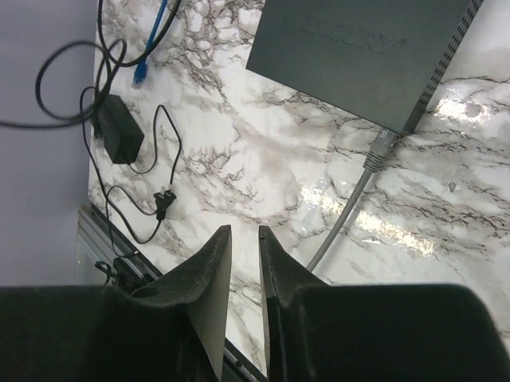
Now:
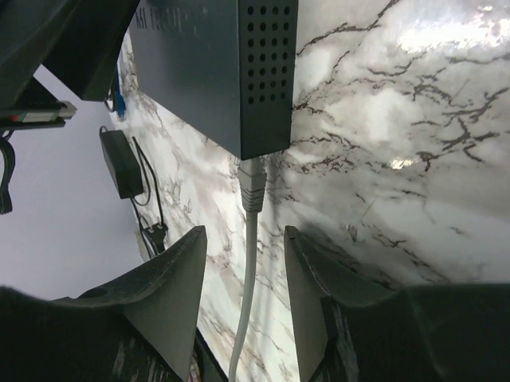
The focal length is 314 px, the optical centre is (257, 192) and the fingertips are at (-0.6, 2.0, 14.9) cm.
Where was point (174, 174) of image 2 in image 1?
[223, 145]
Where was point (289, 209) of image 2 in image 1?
[394, 174]
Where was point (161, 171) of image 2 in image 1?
[195, 142]
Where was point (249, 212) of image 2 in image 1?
[371, 171]
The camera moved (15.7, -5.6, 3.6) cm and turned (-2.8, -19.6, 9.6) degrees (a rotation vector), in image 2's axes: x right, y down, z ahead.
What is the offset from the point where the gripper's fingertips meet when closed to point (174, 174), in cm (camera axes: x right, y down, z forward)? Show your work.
In image 1: (223, 145)
Lens distortion: small
Corrected for the turn = (223, 145) rotated by (2.8, 19.6, -9.6) degrees = (323, 125)
Shift in x = 323 - 174 = 149 px
Pixels from centre = 323 - 257 = 66 px
Depth = (focal length * move right - pixels from centre * move ahead) / shift = (314 * 15.7 - 66 * 3.6) / 149 = (4929.8 - 237.6) / 149 = 4692.2 / 149 = 31.5 cm
Right of the camera = (x - centre x) * depth / focal length = (174 - 257) * 31.5 / 314 = -8.3 cm
Down from the camera = (y - centre y) * depth / focal length = (174 - 192) * 31.5 / 314 = -1.8 cm
Offset = (right, down, depth) - fingertips = (-8.3, -1.8, 31.5) - (-0.6, 2.0, 14.9) = (-7.7, -3.8, 16.6) cm
Between the fingers? no
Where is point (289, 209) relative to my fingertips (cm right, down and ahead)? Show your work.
In image 1: (394, 174)
Lens distortion: small
Corrected for the turn = (394, 174) rotated by (2.8, 19.6, -9.6) degrees = (544, 113)
Shift in x = 544 - 289 = 255 px
Pixels from centre = 544 - 257 = 287 px
Depth = (focal length * move right - pixels from centre * move ahead) / shift = (314 * 15.7 - 287 * 3.6) / 255 = (4929.8 - 1033.2) / 255 = 3896.6 / 255 = 15.3 cm
Right of the camera = (x - centre x) * depth / focal length = (289 - 257) * 15.3 / 314 = 1.6 cm
Down from the camera = (y - centre y) * depth / focal length = (209 - 192) * 15.3 / 314 = 0.8 cm
Offset = (right, down, depth) - fingertips = (1.6, 0.8, 15.3) - (-0.6, 2.0, 14.9) = (2.2, -1.2, 0.4) cm
Between the fingers? maybe
